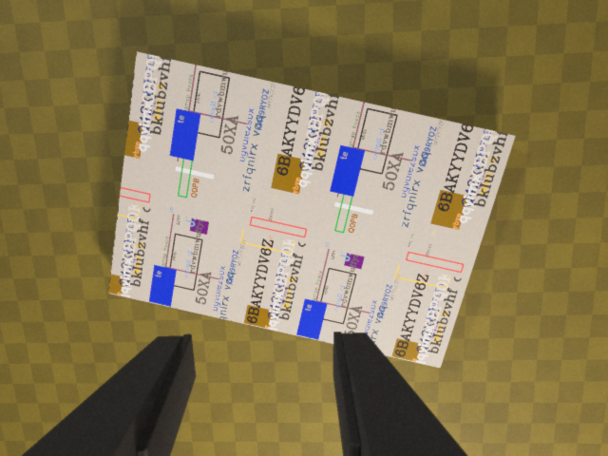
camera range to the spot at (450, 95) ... 10.2 inches.
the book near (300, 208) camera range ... 10.2 inches.
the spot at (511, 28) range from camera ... 9.8 inches.
